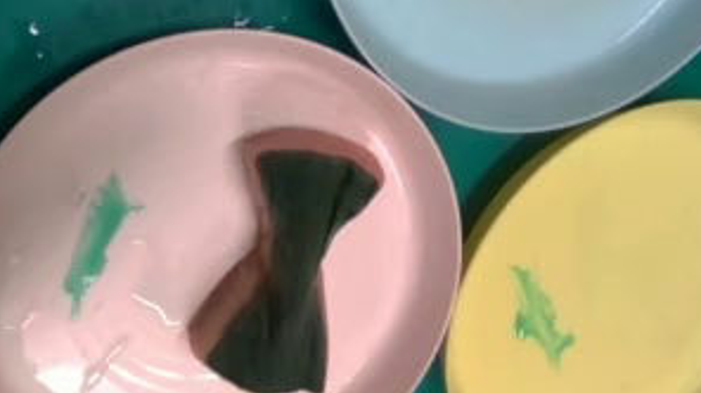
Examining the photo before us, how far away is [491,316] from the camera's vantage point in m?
0.344

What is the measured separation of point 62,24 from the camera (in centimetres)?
24.1

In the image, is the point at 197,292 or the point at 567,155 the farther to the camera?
the point at 567,155

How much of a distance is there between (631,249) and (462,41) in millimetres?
135

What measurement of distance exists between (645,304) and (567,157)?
0.323ft

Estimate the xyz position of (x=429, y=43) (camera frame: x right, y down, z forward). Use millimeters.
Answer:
(28, -56, 289)

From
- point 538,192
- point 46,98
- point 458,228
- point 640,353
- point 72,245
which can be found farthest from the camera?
point 640,353

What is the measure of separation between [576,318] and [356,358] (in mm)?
108

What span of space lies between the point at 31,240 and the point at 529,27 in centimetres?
20.0

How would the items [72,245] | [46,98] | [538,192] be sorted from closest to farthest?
[46,98], [72,245], [538,192]

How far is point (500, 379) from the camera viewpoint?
0.358 m

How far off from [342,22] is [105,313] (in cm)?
13.5

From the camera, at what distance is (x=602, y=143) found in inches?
13.03

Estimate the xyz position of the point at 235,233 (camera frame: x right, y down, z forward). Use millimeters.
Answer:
(-44, 14, 286)

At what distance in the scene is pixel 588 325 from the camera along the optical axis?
1.217 ft

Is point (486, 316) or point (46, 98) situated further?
point (486, 316)

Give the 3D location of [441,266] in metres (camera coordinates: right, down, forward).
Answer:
(0.034, 0.027, 0.308)

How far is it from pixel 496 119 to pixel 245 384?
0.134 meters

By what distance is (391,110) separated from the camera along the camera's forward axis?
0.894ft

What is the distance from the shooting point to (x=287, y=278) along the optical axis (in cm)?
26.7

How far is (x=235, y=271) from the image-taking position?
0.946ft

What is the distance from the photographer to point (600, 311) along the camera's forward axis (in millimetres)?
370

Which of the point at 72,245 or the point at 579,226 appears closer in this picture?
the point at 72,245
